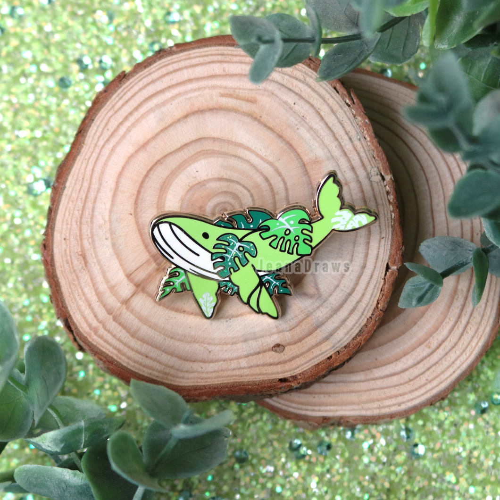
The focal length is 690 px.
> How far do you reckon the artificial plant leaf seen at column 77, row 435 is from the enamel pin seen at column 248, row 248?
6.1cm
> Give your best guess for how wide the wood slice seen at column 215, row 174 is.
9.0cm
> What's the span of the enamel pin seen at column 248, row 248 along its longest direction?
5.6cm
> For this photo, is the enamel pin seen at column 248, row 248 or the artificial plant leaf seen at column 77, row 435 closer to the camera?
the artificial plant leaf
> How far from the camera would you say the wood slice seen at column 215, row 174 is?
17.7cm
